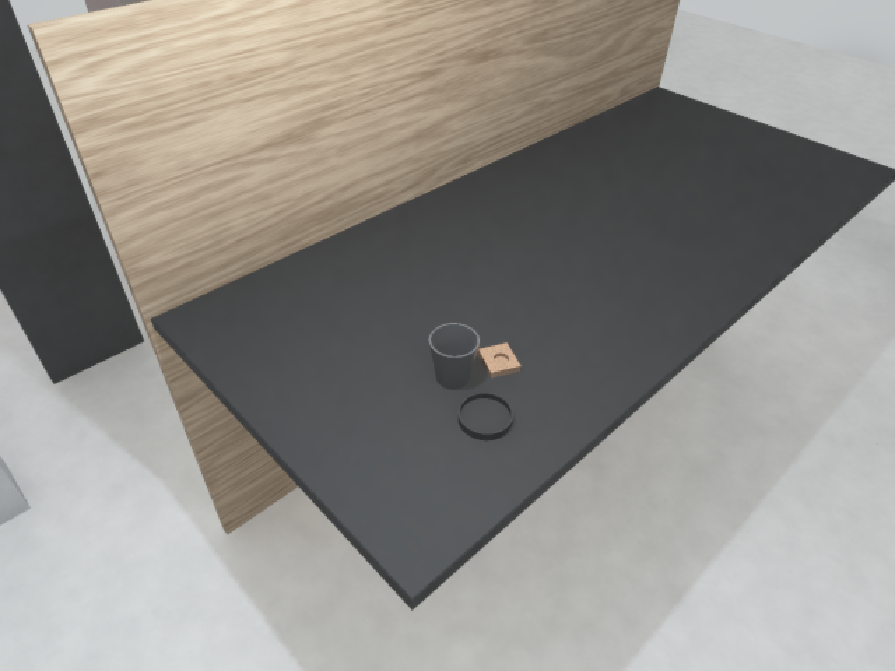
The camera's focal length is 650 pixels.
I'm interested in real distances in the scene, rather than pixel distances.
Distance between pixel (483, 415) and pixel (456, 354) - 12.4 cm
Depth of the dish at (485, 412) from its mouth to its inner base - 1.2 cm
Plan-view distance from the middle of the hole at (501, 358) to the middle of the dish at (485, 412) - 12.7 cm
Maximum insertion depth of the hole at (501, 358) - 0.9 cm
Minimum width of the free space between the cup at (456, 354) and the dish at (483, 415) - 3.0 cm
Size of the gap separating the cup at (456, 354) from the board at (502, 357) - 2.9 cm
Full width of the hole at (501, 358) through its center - 2.7 cm
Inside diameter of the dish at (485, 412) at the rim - 8.0 cm
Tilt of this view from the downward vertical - 48°
